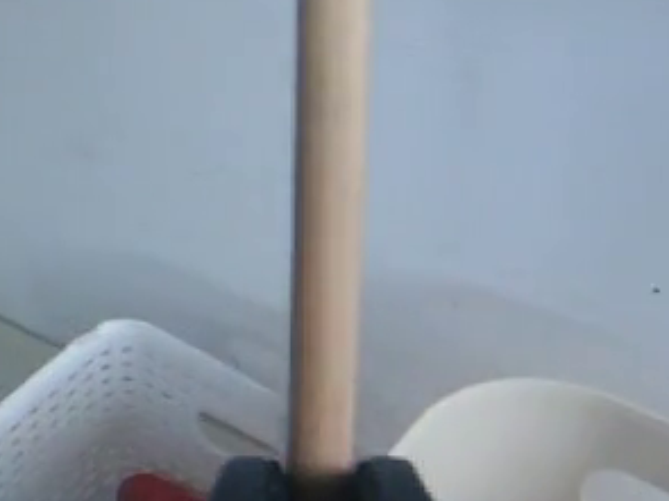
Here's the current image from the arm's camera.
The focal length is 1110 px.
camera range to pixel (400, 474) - 11cm
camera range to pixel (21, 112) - 48cm
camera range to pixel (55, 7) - 44cm
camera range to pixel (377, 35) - 37cm
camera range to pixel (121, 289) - 52cm
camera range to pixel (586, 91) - 35cm
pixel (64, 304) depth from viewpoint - 55cm
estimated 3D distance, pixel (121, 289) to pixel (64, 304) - 4cm
